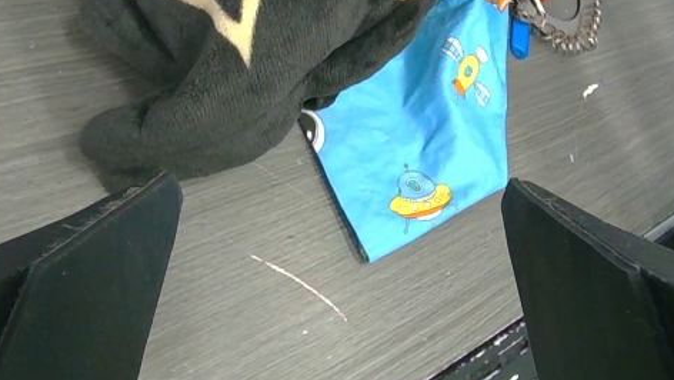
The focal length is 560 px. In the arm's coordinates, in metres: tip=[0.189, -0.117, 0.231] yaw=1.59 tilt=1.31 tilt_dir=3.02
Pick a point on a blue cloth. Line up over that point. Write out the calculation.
Blue cloth: at (440, 126)
Going straight down, the gripper lands at: (170, 275)
Error right in the image ≈ 0.188 m
Error up in the image ≈ 0.124 m
Image right, in the arm's axes = (cos(yaw), sin(yaw)) = (cos(1.59), sin(1.59)) = (-0.019, 1.000)
Image up, in the arm's axes = (-sin(yaw), cos(yaw)) = (-1.000, -0.019)
Move = error right * image right + error up * image up = 0.188 * (-0.019, 1.000) + 0.124 * (-1.000, -0.019) = (-0.128, 0.186) m
Target = tip + move = (0.189, -0.117) + (-0.128, 0.186) = (0.061, 0.069) m
Length of the move = sqrt((-0.128)^2 + 0.186^2) = 0.226 m
Already lined up (within 0.02 m)? 0.226 >= 0.02, so no
